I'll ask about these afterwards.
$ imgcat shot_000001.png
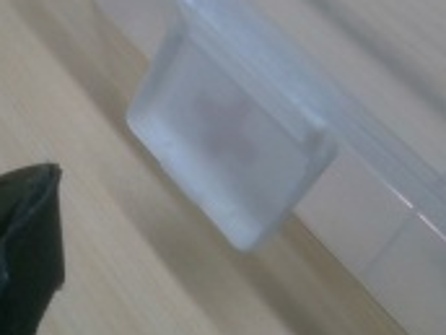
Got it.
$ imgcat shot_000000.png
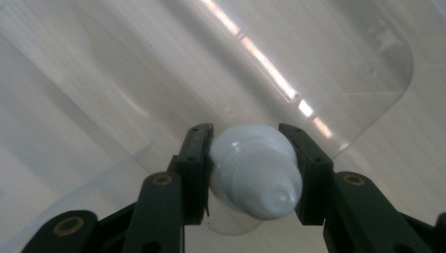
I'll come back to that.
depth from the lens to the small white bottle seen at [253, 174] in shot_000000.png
68 millimetres
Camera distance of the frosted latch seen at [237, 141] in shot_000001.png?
181 millimetres
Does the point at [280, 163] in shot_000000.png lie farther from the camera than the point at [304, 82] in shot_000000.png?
no
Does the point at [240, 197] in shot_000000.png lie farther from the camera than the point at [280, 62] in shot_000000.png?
no
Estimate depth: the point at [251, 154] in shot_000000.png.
72 millimetres
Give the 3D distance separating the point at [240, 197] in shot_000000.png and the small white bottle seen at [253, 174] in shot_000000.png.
8 millimetres
